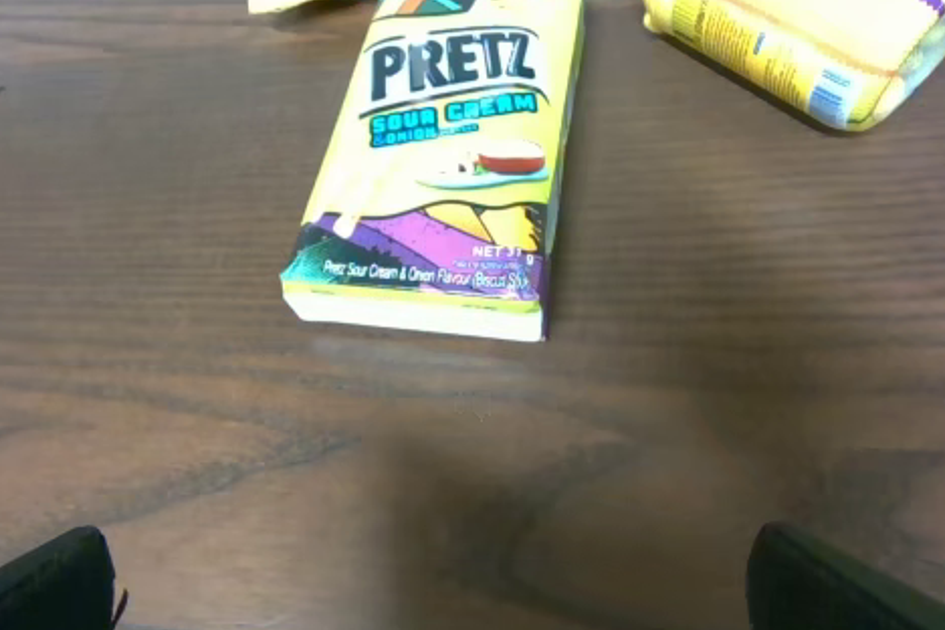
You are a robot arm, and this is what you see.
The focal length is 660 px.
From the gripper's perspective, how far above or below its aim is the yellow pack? Should be 2.9 inches up.
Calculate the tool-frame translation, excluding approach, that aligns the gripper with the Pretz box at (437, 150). Approximately 0.2 inches right and 1.6 inches up.
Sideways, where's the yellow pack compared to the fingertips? 4.7 inches right or so.
